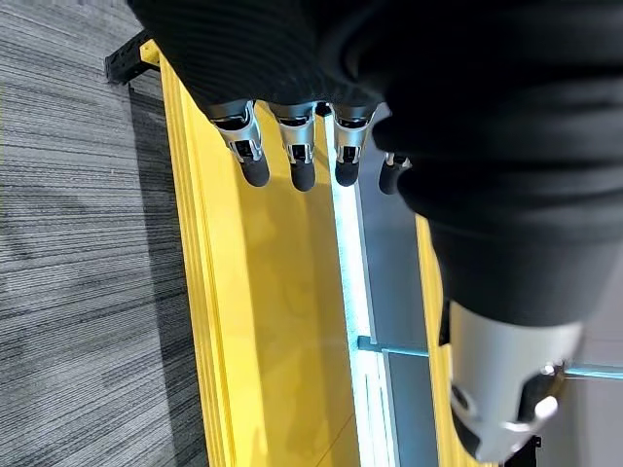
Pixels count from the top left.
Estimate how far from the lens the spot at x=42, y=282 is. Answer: Around 44.3 centimetres
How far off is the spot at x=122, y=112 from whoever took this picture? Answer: Around 55.1 centimetres
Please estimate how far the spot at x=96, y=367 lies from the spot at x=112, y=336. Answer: Around 5.1 centimetres
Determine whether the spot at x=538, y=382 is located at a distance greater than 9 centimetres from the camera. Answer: No
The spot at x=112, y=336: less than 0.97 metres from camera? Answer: Yes
